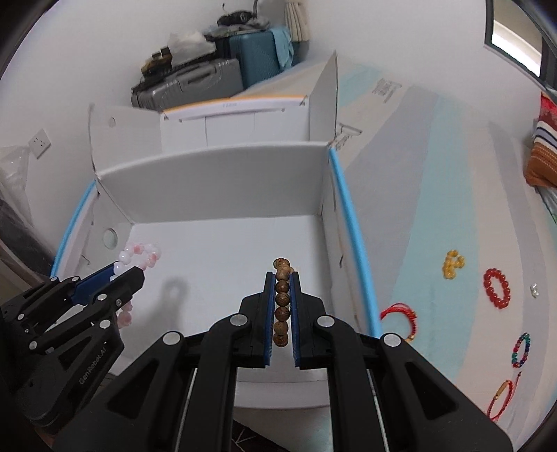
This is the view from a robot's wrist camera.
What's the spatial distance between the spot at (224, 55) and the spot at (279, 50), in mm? 287
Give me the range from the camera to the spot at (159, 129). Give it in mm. 400
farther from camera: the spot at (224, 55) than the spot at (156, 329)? yep
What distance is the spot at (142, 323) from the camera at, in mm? 217
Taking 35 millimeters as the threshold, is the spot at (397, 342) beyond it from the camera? yep
